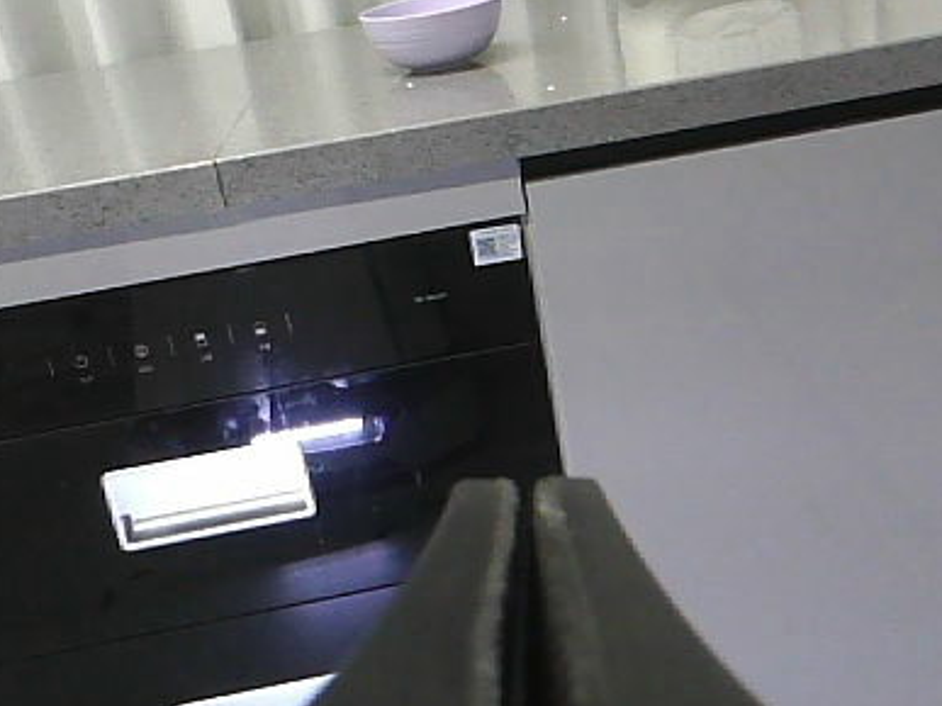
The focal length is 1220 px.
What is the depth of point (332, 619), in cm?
109.0
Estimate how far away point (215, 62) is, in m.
1.413
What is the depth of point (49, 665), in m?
1.075
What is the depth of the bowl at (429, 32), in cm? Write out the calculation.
Actual span ≈ 11.4 cm
Edges: (372, 40), (497, 23)
Apparent span = √((497 - 372)² + (40 - 23)²) = 126 px
Depth = focal length · actual span / apparent span = 1220 · 11.4 / 126 = 110.4 cm
